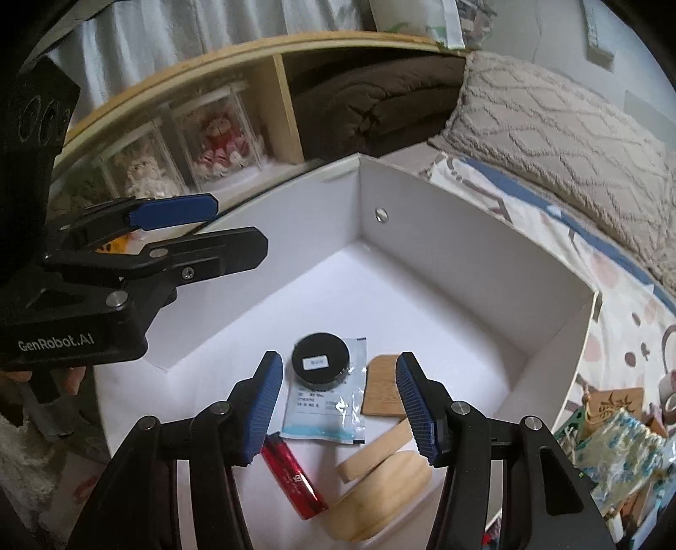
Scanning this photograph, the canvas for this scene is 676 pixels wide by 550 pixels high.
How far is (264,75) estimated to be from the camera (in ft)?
1.152

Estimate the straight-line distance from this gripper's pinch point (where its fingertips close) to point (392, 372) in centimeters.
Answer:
9.7

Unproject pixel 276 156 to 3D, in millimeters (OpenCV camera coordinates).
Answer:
(-141, -304, 518)

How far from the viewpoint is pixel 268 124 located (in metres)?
0.456

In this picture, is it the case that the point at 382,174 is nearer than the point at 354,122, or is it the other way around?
the point at 382,174

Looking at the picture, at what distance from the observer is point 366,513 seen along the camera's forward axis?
0.130 metres

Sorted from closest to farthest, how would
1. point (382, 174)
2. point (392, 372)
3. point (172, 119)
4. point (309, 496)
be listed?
point (309, 496)
point (392, 372)
point (382, 174)
point (172, 119)

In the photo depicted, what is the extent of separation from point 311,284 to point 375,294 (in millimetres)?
72

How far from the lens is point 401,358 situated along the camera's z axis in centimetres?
11.2

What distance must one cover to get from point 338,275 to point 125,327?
255mm

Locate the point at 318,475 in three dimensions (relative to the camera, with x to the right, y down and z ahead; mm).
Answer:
(-17, 144, 170)

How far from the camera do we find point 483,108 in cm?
45.3

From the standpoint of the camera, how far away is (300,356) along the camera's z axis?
210mm

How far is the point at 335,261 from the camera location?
31.1 cm

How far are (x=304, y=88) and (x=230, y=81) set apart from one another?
0.613 feet

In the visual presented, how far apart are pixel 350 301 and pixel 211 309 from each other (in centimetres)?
14.3

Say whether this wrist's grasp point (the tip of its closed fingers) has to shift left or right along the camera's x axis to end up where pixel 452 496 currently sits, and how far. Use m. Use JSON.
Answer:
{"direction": "right", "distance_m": 0.025}

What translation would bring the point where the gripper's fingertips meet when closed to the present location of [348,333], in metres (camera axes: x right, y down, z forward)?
(0.007, 0.003, 0.122)

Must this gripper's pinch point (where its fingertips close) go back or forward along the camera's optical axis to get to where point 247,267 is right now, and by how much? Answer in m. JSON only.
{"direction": "back", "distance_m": 0.022}

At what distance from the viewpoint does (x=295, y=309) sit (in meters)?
0.273

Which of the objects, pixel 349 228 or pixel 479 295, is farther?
pixel 349 228

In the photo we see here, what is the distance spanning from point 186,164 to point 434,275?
514 mm

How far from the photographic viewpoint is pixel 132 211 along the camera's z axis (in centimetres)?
11.4

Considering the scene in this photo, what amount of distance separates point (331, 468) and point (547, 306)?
220 mm

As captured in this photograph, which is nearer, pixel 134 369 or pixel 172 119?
pixel 134 369

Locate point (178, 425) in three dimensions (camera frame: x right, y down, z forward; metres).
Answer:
(-0.054, 0.045, 0.067)

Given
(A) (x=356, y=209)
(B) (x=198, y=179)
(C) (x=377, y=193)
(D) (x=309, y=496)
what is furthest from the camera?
(B) (x=198, y=179)
